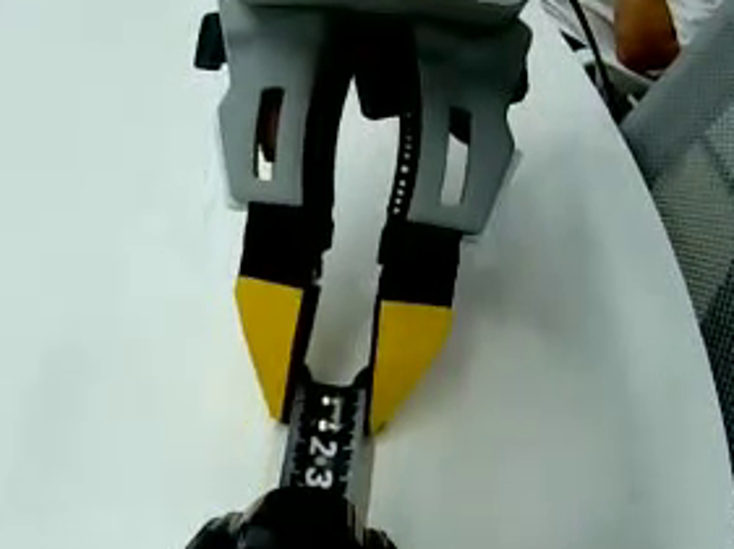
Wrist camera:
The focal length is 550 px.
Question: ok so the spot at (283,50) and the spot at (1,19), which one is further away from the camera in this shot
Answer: The spot at (1,19)

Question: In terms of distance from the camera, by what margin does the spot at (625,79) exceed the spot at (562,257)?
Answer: About 58.8 cm

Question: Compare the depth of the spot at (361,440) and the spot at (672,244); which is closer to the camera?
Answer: The spot at (361,440)

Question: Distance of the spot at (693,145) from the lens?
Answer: About 29.0 cm

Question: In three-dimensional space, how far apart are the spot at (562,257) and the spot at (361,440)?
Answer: About 13.7 cm

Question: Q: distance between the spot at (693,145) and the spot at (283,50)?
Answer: About 26.2 cm

